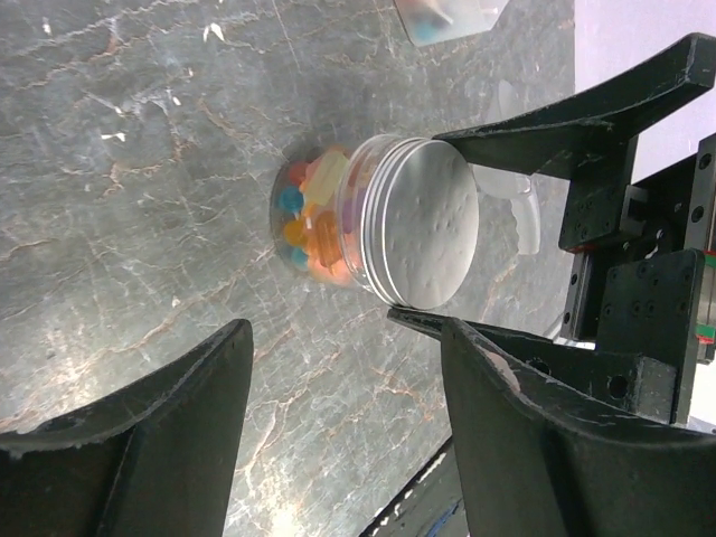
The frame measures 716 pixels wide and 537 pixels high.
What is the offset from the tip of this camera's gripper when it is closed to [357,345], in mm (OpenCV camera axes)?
(4, 33, 177)

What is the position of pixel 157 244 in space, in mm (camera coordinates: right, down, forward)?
(-88, -11, 210)

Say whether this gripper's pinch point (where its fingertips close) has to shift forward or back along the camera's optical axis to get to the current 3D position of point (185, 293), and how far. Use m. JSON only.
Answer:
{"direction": "forward", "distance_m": 0.073}

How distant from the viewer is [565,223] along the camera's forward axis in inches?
9.92

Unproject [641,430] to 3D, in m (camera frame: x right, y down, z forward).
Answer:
(0.040, 0.023, 0.067)

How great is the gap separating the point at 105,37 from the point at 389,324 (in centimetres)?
24.6

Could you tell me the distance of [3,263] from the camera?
166 millimetres

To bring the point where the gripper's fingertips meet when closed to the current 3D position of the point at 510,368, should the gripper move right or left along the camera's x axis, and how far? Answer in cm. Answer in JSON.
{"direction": "right", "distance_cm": 3.6}

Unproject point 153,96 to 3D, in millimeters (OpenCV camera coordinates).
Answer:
(-87, -73, 204)

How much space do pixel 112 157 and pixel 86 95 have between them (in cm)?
2.4

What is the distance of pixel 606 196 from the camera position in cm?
21.9

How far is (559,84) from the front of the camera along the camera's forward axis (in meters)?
0.613

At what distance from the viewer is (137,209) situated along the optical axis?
20.2 cm

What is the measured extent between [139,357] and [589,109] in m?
0.217

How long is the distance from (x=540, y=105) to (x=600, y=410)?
21.98 inches

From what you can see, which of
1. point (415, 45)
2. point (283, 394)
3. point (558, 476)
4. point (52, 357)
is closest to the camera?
point (558, 476)

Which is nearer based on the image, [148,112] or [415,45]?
[148,112]

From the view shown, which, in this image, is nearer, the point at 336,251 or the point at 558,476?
the point at 558,476

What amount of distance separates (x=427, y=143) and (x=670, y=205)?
103mm

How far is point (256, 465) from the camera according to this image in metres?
0.264

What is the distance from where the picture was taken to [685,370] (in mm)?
148

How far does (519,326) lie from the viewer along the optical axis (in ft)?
1.842

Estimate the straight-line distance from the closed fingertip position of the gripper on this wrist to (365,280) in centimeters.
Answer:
7.7

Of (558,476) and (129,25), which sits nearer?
(558,476)

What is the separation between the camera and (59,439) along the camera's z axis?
0.206 feet

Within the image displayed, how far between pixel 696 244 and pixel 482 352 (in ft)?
0.346

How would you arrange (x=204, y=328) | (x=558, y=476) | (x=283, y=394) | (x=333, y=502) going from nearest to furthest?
1. (x=558, y=476)
2. (x=204, y=328)
3. (x=283, y=394)
4. (x=333, y=502)
